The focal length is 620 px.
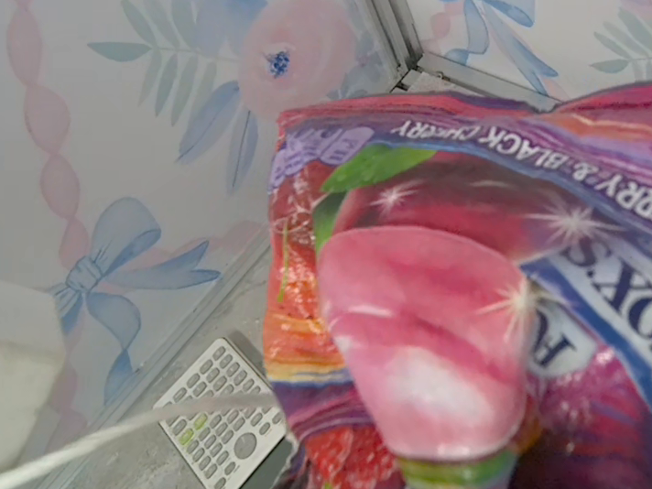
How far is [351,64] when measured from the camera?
0.71 metres

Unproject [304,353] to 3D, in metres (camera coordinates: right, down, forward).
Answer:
(-0.003, 0.019, 0.125)

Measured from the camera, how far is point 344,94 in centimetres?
72.3

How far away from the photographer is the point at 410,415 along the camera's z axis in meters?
0.09

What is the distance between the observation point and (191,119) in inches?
24.17

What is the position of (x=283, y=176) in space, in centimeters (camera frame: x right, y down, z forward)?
(-0.7, -1.3, 13.2)

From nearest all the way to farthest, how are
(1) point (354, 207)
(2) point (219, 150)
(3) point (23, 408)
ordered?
(1) point (354, 207) → (3) point (23, 408) → (2) point (219, 150)

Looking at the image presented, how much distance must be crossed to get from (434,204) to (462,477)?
0.126ft

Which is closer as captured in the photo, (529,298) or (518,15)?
(529,298)

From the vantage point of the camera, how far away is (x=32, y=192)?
551 mm

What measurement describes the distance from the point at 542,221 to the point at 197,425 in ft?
1.64

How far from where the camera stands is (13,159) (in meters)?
0.53

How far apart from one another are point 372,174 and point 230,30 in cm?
52.8

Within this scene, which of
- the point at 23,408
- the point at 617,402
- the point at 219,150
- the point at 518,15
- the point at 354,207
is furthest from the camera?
the point at 219,150

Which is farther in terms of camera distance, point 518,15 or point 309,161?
point 518,15

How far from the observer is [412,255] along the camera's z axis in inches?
3.71

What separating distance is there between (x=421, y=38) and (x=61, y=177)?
1.269 feet

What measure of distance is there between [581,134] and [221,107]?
0.56m

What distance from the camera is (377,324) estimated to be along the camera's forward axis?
0.301 feet

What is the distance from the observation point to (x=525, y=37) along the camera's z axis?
57.5 centimetres

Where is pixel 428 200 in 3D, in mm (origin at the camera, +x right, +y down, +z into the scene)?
(17, -7, 100)

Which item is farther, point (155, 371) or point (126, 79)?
point (155, 371)
